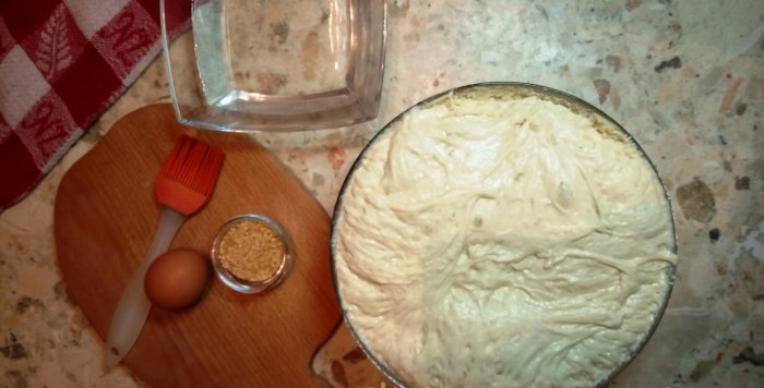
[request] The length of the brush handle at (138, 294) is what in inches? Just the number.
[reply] 5.3
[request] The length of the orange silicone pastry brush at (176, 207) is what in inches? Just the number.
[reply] 7.6
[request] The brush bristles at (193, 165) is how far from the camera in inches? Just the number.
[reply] 23.7
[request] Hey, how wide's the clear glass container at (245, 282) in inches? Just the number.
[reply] 2.5
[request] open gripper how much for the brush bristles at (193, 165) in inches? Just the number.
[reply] 1.6
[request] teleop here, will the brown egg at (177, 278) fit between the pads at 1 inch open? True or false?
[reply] False
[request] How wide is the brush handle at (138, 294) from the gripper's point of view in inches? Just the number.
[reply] 0.9
